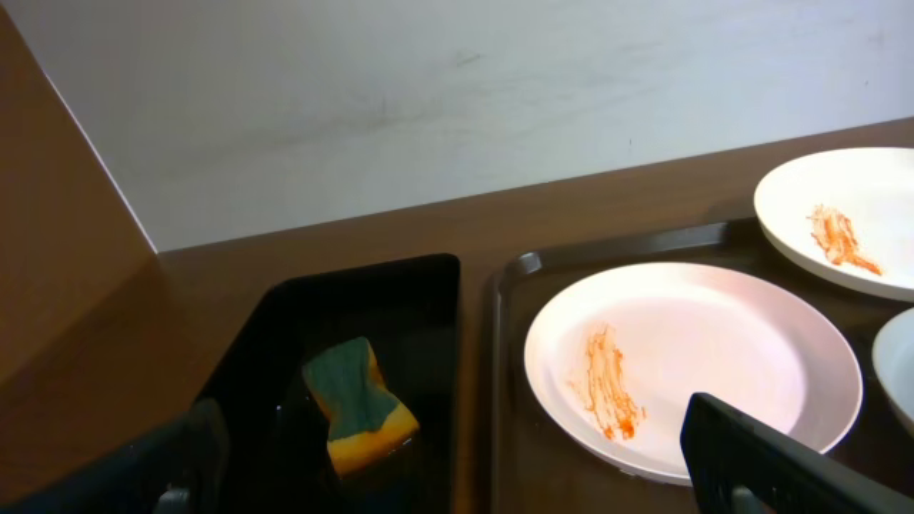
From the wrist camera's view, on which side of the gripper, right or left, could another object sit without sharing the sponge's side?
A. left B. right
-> B
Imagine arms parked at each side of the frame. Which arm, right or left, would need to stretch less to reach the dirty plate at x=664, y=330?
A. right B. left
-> A
